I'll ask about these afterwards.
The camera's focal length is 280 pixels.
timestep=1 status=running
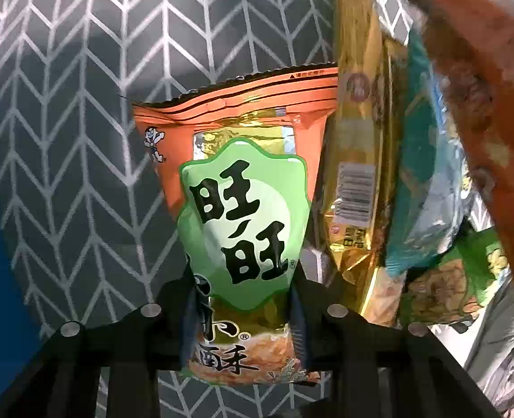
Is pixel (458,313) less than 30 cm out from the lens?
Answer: Yes.
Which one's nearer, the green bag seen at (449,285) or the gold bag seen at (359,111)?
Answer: The gold bag.
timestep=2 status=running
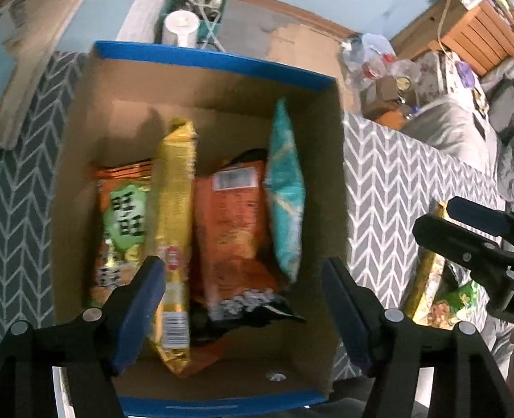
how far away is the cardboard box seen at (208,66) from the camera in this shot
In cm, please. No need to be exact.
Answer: 21 cm.
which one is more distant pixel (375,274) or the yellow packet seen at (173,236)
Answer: Pixel (375,274).
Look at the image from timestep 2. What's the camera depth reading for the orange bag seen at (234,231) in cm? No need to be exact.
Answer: 20 cm.
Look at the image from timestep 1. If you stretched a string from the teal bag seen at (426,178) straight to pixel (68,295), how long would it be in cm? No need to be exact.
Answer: 23 cm.
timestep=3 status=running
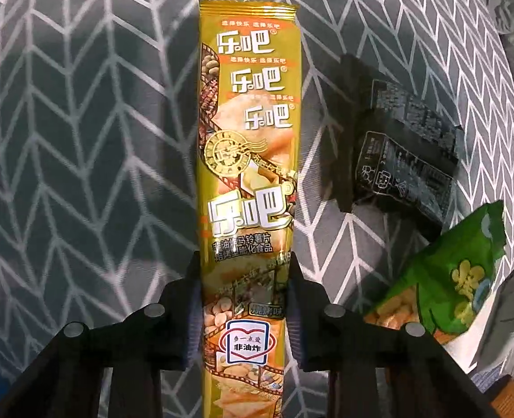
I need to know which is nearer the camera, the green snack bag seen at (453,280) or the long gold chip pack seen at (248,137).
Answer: The long gold chip pack.
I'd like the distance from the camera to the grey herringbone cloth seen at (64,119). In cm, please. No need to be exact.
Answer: 10 cm.
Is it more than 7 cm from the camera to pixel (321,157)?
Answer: Yes.
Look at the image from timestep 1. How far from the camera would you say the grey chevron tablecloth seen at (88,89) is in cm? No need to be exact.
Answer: 13 cm.
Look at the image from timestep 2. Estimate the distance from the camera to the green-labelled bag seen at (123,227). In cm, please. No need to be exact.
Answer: 21 cm.
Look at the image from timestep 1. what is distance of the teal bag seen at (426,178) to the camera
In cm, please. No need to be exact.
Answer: 14 cm.
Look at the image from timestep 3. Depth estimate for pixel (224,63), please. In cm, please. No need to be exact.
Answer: 8 cm.
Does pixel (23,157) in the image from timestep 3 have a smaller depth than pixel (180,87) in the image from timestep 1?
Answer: Yes.
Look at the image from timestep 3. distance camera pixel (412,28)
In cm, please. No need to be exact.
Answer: 15 cm.
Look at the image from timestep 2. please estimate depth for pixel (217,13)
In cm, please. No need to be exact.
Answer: 95 cm.
